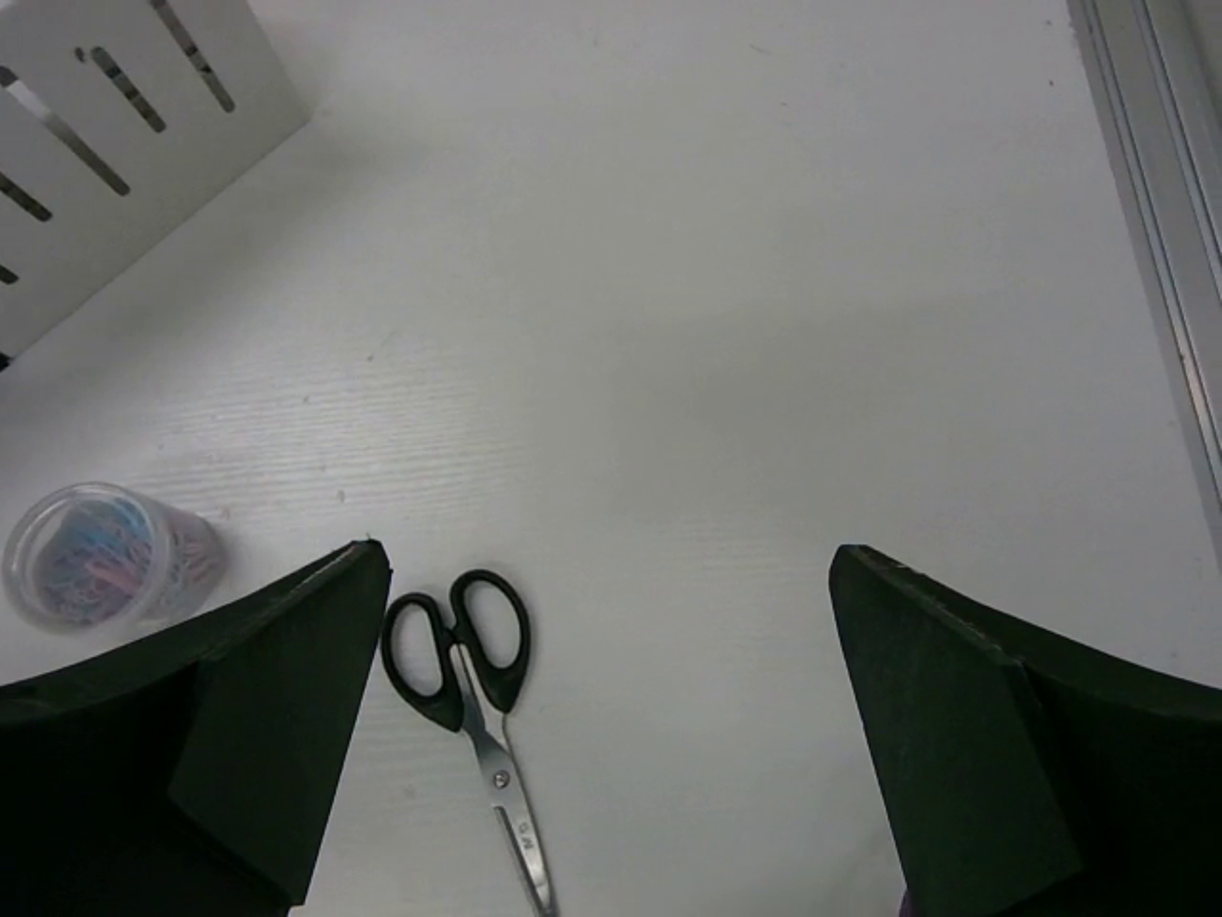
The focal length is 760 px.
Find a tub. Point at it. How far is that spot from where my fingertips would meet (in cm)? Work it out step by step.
Where the fingertips would meet: at (604, 560), depth ≈ 14.9 cm
Tub: at (105, 554), depth ≈ 29.4 cm
Ahead = object depth - fingertip depth = 29.4 - 14.9 = 14.5 cm
Right of the fingertips ≈ -19.7 cm
Down from the fingertips ≈ 1.9 cm
Distance = sqrt(ahead^2 + right^2 + down^2) = sqrt(14.5^2 + (-19.7)^2 + 1.9^2) = 24.5 cm
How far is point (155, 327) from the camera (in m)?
0.36
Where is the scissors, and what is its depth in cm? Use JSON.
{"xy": [468, 698], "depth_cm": 31.7}
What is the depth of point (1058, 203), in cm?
38.5
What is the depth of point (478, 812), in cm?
31.0
